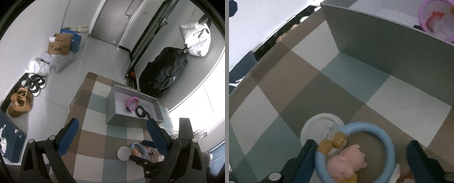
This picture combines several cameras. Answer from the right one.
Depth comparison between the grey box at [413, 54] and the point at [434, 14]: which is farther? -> The point at [434, 14].
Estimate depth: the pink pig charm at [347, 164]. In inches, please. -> 4.1 in.
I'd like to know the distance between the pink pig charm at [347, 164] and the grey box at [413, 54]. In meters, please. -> 0.089 m.
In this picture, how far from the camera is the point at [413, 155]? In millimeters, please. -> 90 mm.
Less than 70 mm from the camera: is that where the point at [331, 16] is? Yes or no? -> No.
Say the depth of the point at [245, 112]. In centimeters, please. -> 18.3 cm.
